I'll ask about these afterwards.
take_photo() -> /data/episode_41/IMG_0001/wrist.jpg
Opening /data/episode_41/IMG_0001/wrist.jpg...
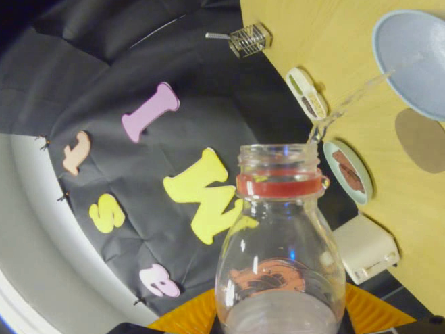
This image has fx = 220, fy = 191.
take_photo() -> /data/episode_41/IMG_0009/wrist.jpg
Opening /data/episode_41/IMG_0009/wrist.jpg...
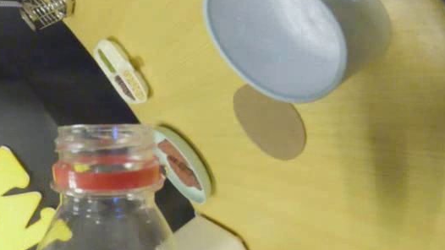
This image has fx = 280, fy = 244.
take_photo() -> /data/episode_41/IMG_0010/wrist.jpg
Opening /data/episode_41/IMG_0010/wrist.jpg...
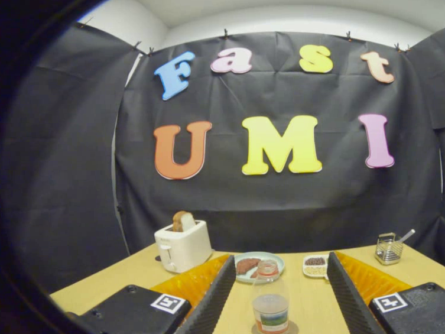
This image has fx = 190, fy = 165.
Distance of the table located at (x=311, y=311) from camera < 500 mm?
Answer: yes
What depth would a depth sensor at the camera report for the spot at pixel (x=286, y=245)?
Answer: 721 mm
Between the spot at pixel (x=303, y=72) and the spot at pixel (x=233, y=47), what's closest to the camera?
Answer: the spot at pixel (x=303, y=72)
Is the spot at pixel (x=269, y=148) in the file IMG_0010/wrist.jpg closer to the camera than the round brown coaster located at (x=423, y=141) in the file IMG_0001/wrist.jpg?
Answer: no
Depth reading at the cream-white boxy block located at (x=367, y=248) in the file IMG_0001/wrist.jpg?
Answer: 416 mm
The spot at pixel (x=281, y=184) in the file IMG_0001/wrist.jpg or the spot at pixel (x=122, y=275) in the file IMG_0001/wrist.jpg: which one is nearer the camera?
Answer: the spot at pixel (x=281, y=184) in the file IMG_0001/wrist.jpg
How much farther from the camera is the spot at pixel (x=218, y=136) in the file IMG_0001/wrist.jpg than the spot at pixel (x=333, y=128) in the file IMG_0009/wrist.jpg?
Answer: 571 mm
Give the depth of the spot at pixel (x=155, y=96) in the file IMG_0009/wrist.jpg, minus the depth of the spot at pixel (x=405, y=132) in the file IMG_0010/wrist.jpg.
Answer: -92 mm
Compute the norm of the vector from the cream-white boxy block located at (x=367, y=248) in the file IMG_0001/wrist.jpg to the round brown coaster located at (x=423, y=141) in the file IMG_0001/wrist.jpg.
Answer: 376 mm
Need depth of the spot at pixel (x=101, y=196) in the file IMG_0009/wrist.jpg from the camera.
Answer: 75 mm
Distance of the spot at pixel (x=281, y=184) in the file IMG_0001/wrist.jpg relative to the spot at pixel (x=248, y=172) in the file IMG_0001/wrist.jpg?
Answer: 16 mm
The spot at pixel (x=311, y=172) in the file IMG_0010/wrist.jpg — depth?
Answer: 744 mm
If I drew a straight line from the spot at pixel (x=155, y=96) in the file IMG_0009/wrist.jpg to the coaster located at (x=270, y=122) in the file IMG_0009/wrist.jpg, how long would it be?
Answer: 309 mm
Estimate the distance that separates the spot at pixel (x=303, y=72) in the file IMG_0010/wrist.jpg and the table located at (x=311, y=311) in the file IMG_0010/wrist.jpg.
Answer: 1117 mm
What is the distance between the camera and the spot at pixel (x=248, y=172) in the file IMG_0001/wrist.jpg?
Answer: 88 mm
